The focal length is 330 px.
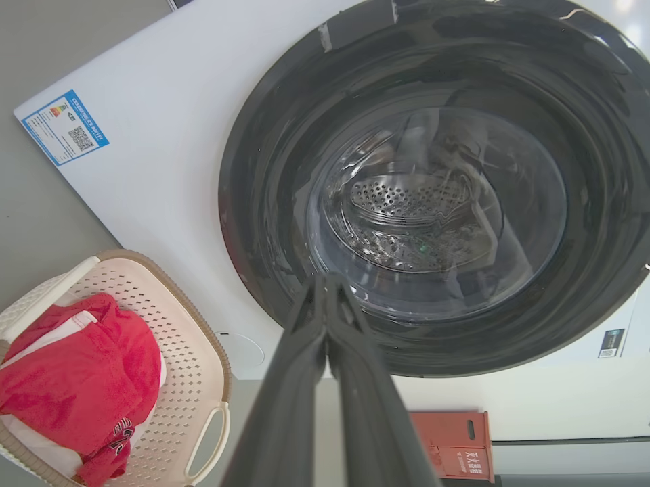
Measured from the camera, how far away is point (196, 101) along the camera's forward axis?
34.6 cm

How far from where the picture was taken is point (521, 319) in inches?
16.37

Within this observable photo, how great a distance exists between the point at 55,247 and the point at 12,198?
80 millimetres

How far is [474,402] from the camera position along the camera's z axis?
4.203ft

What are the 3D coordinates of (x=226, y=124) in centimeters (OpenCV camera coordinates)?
(-10.7, -13.0, 35.5)

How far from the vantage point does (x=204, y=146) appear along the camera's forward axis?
377 mm

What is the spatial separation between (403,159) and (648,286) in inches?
13.61

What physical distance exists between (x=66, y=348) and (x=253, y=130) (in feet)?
1.089

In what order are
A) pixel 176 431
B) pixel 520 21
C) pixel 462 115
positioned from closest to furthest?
pixel 520 21
pixel 462 115
pixel 176 431

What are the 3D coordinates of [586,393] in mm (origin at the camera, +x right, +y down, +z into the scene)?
(944, 545, 1165)

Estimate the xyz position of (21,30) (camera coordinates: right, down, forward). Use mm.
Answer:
(-439, -308, 444)

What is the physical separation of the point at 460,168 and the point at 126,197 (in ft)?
1.421

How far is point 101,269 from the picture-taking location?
411 mm

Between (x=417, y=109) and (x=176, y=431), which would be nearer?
(x=417, y=109)

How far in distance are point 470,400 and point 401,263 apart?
3.581 ft

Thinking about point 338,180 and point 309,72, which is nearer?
point 309,72

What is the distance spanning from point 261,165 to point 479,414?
1.431 m

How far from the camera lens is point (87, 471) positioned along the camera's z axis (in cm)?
39.1

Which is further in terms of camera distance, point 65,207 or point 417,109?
point 65,207

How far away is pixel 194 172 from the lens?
0.401 m

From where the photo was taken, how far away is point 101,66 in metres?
0.344

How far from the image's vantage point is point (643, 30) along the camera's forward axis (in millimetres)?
241

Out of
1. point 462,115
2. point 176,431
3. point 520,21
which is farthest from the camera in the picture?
point 176,431
